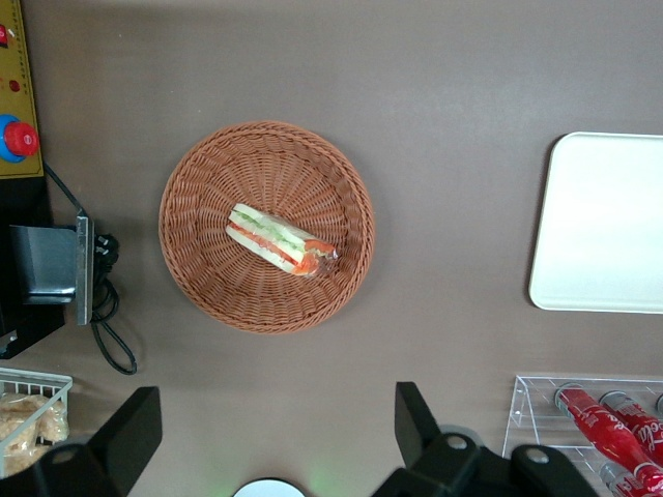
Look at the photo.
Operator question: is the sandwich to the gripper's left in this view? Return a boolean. true
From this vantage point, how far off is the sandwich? 0.494 metres
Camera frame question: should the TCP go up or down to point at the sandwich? up
